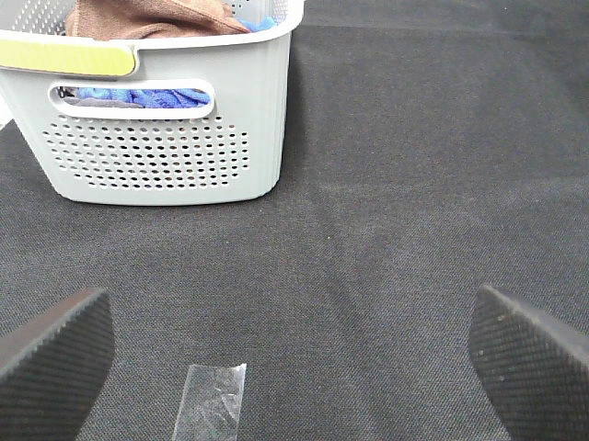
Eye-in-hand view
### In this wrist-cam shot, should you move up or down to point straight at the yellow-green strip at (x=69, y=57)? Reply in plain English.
It's up.

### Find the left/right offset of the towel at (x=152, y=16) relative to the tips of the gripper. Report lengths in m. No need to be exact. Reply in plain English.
Approximately 0.14 meters to the left.

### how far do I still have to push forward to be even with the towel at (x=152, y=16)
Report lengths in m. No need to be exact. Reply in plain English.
Around 0.40 meters forward.

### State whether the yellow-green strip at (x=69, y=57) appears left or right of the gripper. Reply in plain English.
Left, as far as I can tell.

